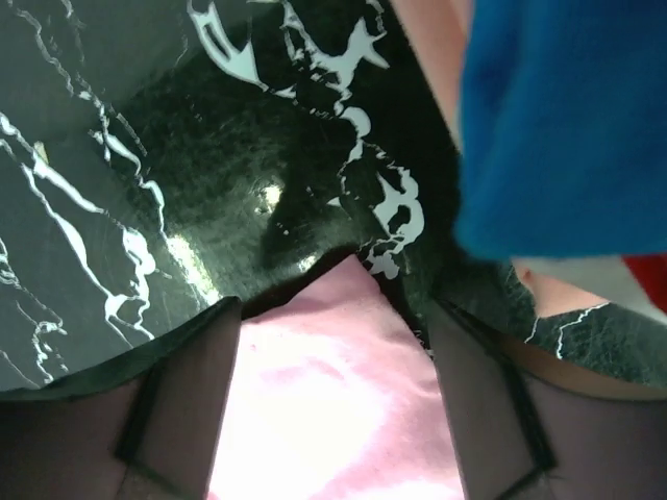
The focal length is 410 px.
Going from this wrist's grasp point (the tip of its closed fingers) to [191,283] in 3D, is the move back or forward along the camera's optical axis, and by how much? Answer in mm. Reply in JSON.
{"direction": "forward", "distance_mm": 20}

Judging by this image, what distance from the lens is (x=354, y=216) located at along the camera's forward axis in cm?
14.3

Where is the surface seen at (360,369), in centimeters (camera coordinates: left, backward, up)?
(-1.0, -17.4, -4.9)

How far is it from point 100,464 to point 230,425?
5.98 inches

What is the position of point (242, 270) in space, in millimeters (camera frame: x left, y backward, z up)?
(38, -162, -6)

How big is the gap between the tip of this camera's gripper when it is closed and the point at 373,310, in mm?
17

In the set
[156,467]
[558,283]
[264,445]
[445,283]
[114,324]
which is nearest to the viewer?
[156,467]

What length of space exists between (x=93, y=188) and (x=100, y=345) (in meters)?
0.08

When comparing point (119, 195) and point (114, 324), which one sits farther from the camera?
point (114, 324)

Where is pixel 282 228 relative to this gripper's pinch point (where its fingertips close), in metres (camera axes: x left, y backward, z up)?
(0.018, 0.000, 0.029)

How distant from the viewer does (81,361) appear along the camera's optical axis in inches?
8.02

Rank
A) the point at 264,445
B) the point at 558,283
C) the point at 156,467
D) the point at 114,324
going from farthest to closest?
the point at 264,445, the point at 114,324, the point at 558,283, the point at 156,467

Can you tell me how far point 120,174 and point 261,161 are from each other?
0.06 meters

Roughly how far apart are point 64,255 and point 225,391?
100mm

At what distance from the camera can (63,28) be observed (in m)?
0.13

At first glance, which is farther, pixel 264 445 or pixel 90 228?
pixel 264 445

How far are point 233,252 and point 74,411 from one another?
0.340 ft

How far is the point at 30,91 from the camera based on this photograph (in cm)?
13.9

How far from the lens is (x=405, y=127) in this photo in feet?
0.41

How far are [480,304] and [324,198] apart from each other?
7.0cm

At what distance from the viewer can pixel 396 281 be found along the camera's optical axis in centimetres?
15.3

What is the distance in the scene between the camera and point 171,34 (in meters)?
0.12

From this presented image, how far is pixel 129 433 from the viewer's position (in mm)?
72

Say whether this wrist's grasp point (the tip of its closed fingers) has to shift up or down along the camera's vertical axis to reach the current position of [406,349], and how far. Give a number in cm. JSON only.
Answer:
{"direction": "down", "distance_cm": 1.9}

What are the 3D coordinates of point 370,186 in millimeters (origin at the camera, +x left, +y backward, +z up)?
(-11, -137, 23)

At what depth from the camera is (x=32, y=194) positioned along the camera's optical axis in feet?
0.52

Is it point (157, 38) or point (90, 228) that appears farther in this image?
point (90, 228)
